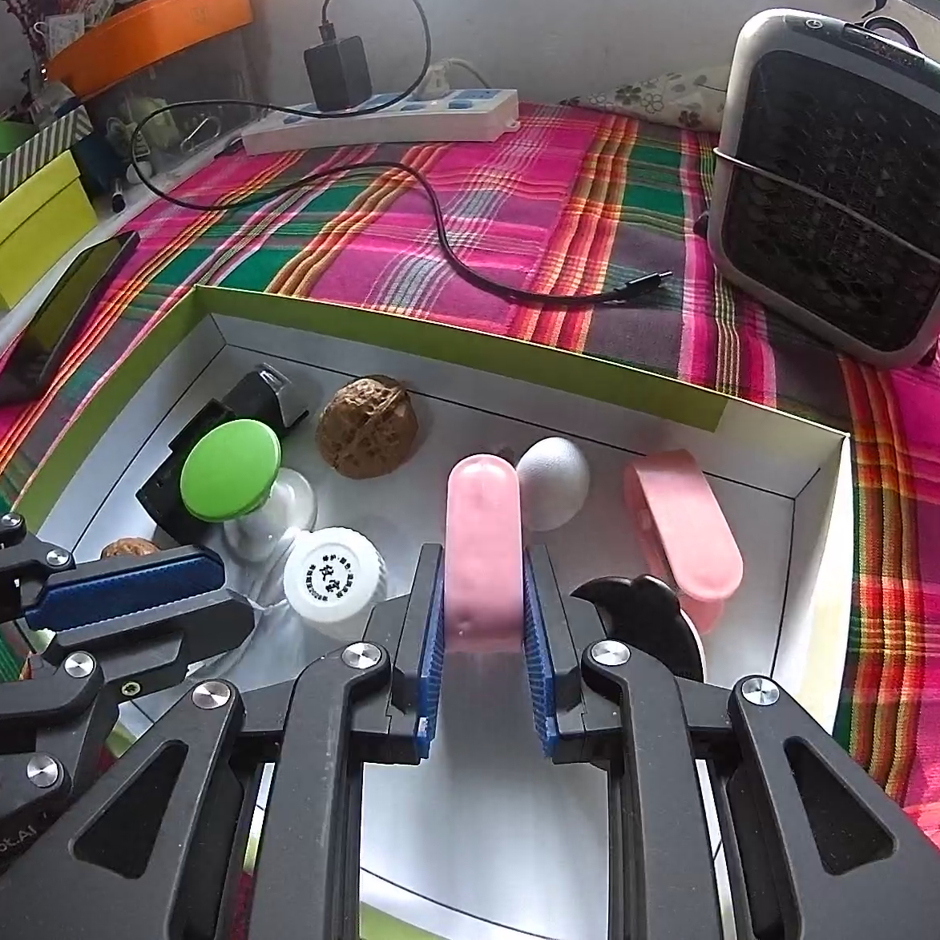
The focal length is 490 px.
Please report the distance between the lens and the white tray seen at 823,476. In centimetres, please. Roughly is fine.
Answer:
11 centimetres
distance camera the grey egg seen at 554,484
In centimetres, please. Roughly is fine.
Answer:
12 centimetres
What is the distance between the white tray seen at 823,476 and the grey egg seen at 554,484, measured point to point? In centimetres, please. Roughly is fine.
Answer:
8 centimetres
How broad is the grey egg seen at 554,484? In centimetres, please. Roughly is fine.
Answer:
2 centimetres
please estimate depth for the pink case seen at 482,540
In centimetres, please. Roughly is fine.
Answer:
11 centimetres
